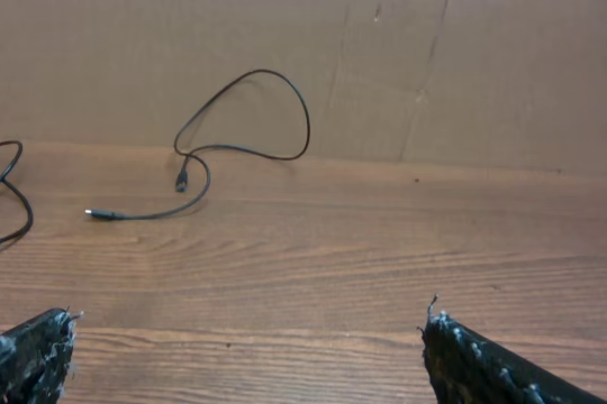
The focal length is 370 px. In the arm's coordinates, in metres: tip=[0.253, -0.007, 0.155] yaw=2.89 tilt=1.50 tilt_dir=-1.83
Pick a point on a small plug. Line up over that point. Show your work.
Small plug: at (181, 181)
Where the gripper would land: below the image
Gap right in the image ≈ -0.087 m
Gap up in the image ≈ 0.384 m
Image right, in the arm's axes = (cos(yaw), sin(yaw)) = (cos(2.89), sin(2.89)) = (-0.969, 0.249)
Image up, in the arm's axes = (-sin(yaw), cos(yaw)) = (-0.249, -0.969)
Move = gap right × image right + gap up × image up = -0.087 × (-0.969, 0.249) + 0.384 × (-0.249, -0.969) = (-0.011, -0.394) m
Target = tip + move = (0.253, -0.007) + (-0.011, -0.394) = (0.242, -0.401) m
Distance to move = √((-0.011)² + (-0.394)²) = 0.394 m
Lined up already (within 0.02 m)? 0.394 ≥ 0.02, so no
